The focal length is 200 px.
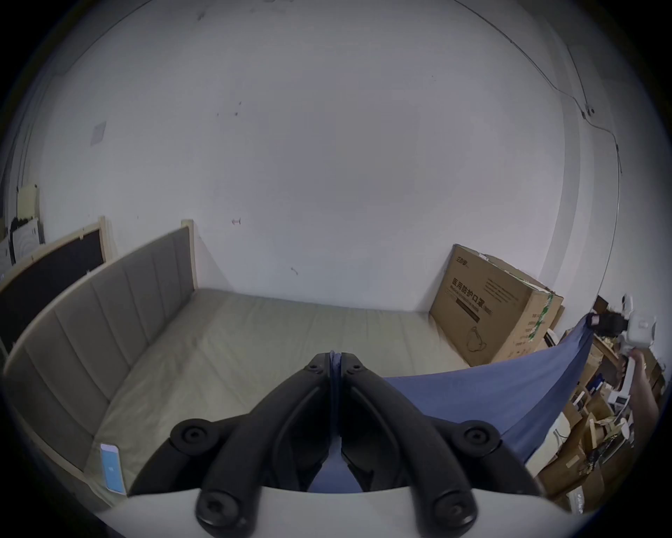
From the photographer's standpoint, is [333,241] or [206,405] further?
[333,241]

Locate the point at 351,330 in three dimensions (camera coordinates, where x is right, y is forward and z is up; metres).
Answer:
(0.074, 0.946, -0.296)

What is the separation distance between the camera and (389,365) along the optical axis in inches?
29.87

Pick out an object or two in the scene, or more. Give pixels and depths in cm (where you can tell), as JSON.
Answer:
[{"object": "beige mattress", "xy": [291, 336], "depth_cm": 82.1}, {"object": "blue cloth", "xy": [491, 397]}]

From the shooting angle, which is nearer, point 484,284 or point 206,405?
point 206,405

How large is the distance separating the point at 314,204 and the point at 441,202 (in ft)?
2.307

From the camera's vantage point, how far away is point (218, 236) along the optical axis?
92.1cm

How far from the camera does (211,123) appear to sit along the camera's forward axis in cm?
68.2

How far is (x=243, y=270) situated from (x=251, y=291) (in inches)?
5.34

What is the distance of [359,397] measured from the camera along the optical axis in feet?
0.226

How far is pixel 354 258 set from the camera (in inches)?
41.72

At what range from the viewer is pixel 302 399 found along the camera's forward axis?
6.5 cm

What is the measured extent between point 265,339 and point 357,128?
1.049m

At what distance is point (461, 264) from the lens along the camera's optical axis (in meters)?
1.030

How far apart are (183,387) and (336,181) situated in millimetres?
1046

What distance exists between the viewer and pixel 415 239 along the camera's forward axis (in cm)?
105.8

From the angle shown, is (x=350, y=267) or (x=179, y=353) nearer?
(x=179, y=353)

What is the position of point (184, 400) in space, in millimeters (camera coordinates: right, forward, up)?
(-468, 403, -401)
